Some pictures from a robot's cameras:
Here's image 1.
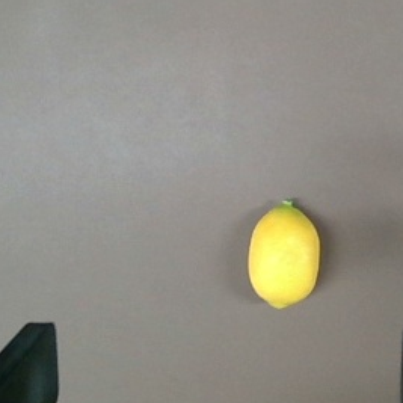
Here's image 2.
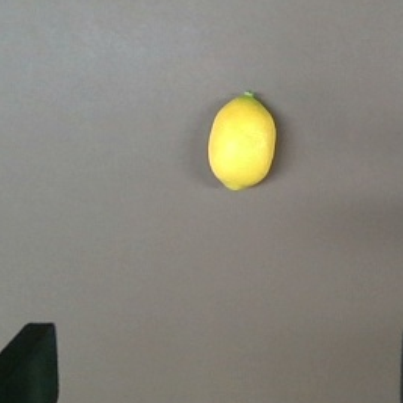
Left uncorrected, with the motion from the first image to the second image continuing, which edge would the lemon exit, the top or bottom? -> top
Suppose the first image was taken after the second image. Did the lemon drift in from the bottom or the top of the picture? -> the top
